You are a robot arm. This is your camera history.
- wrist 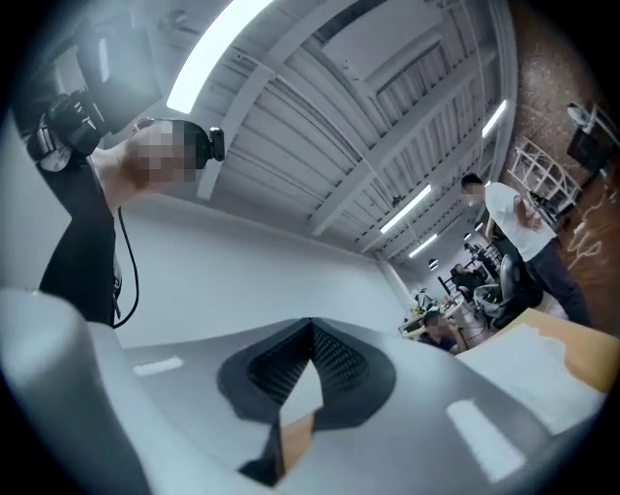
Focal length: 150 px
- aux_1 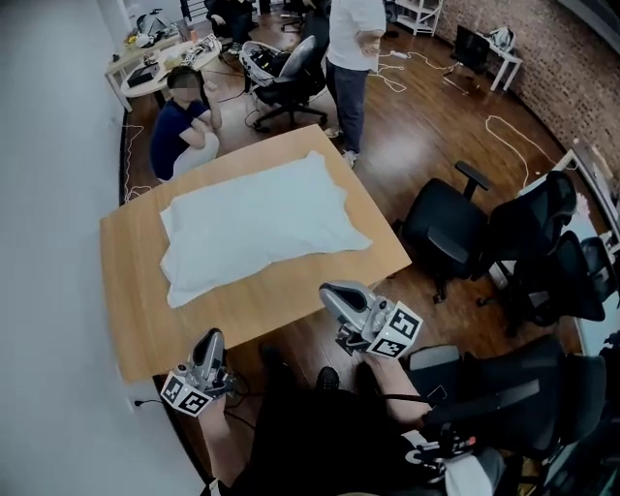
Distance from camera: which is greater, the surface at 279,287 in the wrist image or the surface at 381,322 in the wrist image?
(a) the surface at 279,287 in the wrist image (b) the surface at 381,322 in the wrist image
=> b
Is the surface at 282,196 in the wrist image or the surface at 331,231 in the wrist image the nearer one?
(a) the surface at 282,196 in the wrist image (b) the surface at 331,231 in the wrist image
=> a
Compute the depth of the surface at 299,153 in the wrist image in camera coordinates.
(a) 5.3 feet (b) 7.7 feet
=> a
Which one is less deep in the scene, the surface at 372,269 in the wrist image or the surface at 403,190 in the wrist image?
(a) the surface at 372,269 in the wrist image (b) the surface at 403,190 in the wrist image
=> b
